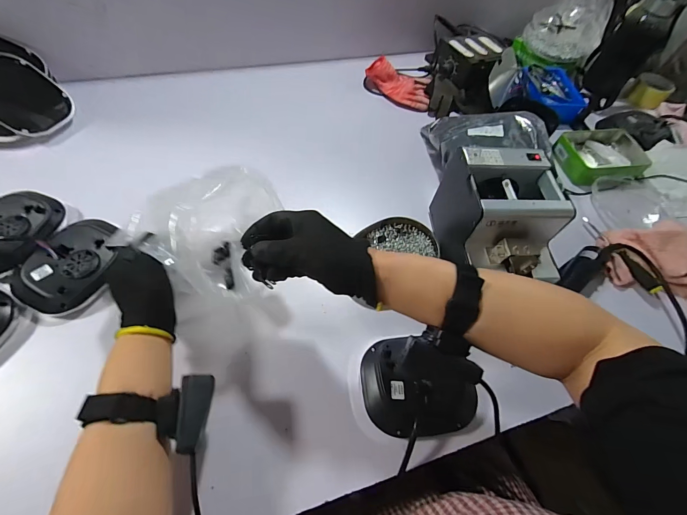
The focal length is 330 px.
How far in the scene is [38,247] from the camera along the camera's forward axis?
1.470ft

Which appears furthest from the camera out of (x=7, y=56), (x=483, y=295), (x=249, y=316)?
(x=7, y=56)

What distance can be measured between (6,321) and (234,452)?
1.073ft

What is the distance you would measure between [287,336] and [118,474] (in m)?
0.221

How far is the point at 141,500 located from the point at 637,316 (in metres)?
0.701

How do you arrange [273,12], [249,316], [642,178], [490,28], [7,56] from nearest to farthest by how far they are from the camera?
[249,316]
[7,56]
[642,178]
[273,12]
[490,28]

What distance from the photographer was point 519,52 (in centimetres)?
81.8

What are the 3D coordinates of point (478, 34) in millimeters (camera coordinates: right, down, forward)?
(303, -501, 744)

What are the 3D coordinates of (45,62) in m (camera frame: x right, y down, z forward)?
(-0.553, -0.363, 0.615)

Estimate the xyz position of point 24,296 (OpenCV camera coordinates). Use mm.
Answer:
(-410, 50, 425)

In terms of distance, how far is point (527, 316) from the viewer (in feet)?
0.969

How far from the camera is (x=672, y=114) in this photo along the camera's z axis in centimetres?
73.4

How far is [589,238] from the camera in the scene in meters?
0.563

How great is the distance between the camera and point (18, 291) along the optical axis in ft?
1.403

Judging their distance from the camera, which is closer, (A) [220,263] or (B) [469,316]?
(B) [469,316]

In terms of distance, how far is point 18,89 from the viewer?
0.681m

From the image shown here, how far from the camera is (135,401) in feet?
1.013

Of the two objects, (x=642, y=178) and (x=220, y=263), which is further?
(x=642, y=178)

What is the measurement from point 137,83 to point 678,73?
4.042ft

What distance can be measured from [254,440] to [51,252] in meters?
0.365

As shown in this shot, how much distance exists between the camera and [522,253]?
0.422m

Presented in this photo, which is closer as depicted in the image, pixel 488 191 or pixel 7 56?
pixel 488 191
